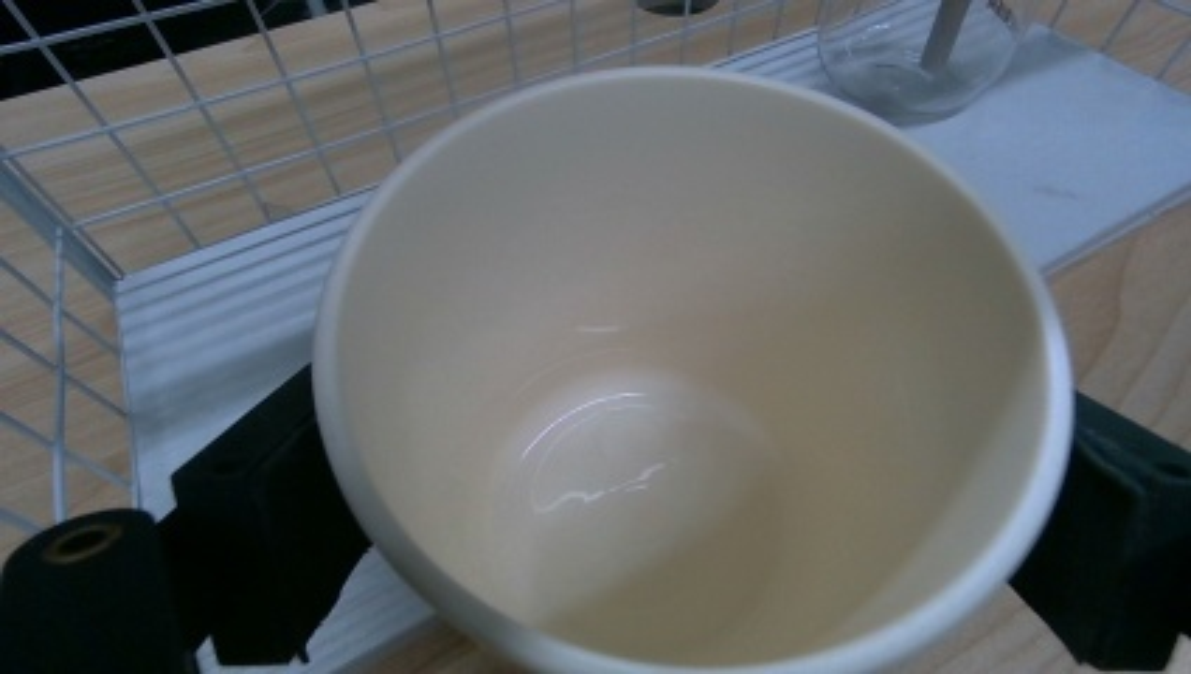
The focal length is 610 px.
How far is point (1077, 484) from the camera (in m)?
0.066
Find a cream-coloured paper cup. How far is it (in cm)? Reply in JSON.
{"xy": [689, 380], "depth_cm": 13.4}
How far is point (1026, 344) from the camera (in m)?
0.071
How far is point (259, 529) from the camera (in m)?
0.063
